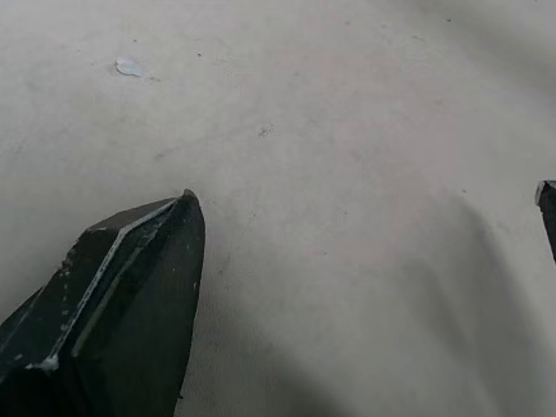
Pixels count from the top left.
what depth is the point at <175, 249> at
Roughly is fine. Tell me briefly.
Roughly 88 millimeters.
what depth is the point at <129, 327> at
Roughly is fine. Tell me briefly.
Roughly 67 millimeters.
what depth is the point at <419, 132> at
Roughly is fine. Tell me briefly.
Roughly 138 millimeters.
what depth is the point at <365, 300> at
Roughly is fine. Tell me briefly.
Roughly 107 millimeters.
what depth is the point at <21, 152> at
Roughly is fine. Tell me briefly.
Roughly 112 millimeters.
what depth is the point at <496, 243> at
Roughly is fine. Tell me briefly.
Roughly 120 millimeters.
